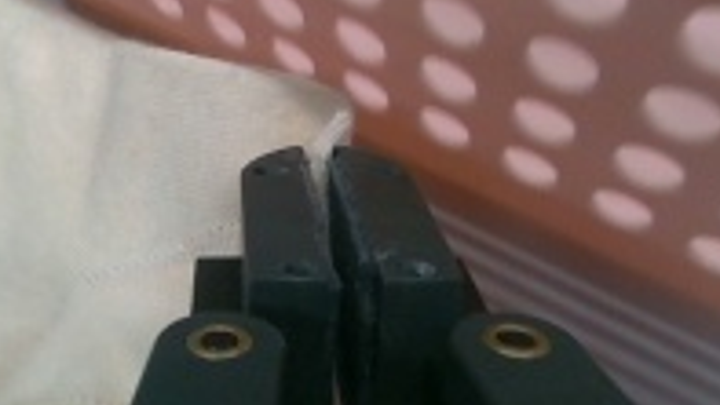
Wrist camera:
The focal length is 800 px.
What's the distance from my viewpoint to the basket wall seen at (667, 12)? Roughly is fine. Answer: 3in
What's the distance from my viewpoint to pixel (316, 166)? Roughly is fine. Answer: 5in
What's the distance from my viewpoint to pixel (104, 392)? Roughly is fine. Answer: 5in
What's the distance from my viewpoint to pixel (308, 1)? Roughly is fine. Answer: 5in
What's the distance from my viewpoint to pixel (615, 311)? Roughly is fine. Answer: 6in
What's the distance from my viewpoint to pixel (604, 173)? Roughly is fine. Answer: 5in
